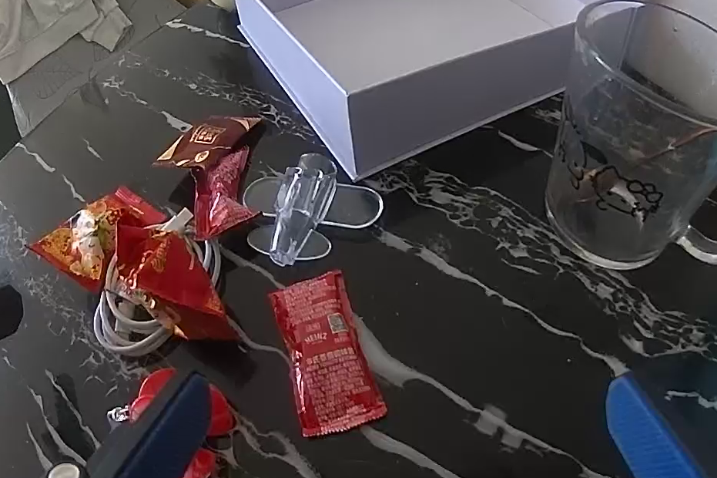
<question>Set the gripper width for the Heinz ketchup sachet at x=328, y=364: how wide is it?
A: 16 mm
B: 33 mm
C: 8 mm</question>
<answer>B: 33 mm</answer>
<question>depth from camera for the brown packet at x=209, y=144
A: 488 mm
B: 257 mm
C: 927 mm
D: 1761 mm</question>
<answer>B: 257 mm</answer>
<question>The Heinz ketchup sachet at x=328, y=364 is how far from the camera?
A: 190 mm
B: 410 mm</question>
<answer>A: 190 mm</answer>
